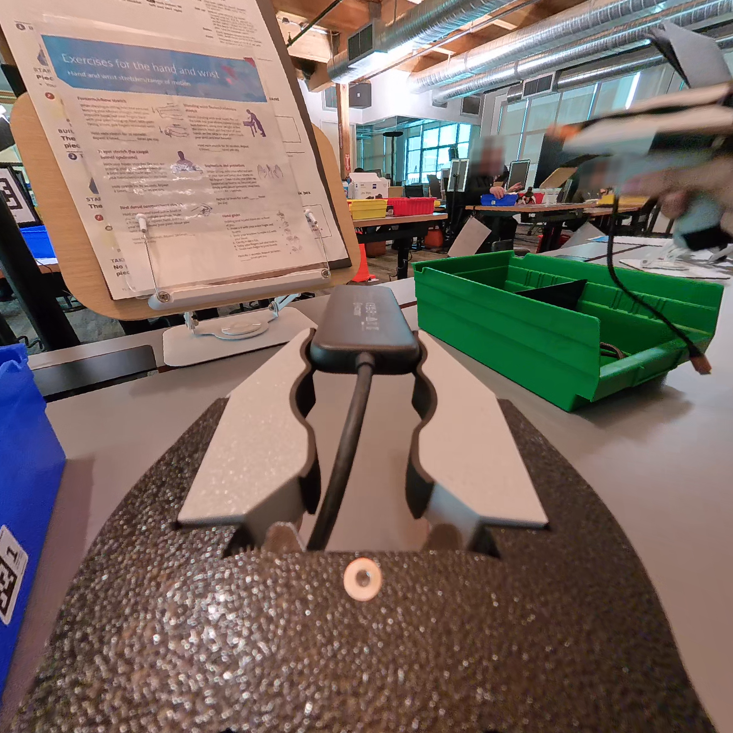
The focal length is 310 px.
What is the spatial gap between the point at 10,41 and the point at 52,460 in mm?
397

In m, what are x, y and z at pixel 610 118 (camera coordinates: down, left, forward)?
(-0.206, -0.201, 0.258)

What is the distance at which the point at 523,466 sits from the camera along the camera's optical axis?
2.90 inches

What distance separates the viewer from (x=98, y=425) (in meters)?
0.31

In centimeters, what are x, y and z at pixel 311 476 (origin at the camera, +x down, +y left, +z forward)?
(2.6, 1.3, 7.2)

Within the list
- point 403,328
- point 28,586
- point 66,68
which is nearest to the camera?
point 403,328

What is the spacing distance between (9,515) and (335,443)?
0.20 m

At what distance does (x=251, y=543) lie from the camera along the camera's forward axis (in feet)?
0.21

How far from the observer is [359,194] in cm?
235.7

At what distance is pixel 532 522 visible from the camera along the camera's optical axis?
0.06 meters

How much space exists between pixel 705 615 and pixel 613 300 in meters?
0.37

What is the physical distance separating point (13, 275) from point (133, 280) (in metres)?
0.47

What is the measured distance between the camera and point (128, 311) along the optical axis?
1.069ft

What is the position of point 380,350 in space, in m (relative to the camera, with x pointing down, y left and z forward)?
(-0.006, -0.005, 0.110)

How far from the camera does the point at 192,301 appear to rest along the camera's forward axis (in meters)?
0.35

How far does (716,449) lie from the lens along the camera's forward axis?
0.27 metres

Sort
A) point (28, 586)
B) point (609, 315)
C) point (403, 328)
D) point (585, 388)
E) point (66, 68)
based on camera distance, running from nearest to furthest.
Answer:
point (403, 328) < point (28, 586) < point (585, 388) < point (66, 68) < point (609, 315)

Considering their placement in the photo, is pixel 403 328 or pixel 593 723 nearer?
pixel 593 723

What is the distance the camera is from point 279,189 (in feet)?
1.34

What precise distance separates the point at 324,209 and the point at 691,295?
0.46m

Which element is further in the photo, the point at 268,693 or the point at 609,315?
the point at 609,315

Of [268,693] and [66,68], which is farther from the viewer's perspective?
[66,68]

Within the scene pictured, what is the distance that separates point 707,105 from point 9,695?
0.55 meters
